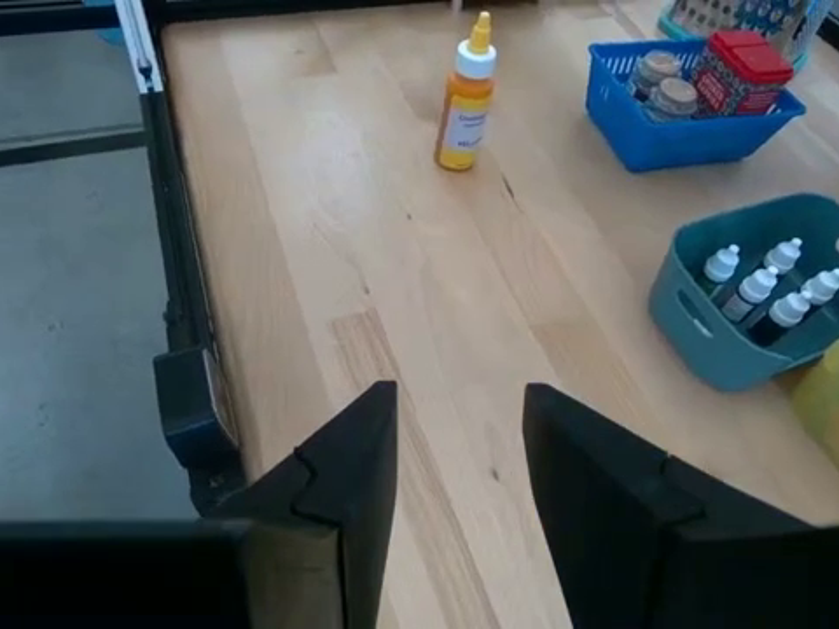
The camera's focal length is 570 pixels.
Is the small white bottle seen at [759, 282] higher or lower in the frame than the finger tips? Higher
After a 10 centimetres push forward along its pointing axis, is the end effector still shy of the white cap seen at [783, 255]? Yes
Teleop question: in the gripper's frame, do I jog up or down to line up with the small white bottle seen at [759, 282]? Down
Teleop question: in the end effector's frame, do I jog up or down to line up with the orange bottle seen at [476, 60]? Up
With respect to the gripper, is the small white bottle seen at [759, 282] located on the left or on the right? Right
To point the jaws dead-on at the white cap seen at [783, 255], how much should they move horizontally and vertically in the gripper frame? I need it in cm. 24.1 centimetres to the right, 4.4 centimetres down
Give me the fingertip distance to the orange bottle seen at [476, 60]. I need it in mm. 335 millimetres
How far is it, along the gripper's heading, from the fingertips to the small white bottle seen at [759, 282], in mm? 253 millimetres
